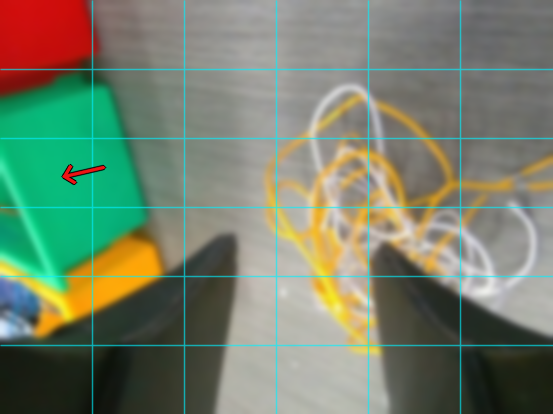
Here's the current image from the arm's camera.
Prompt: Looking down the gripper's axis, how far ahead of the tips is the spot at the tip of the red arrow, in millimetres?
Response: about 101 mm

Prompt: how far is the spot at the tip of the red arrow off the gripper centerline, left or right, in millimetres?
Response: left by 147 mm

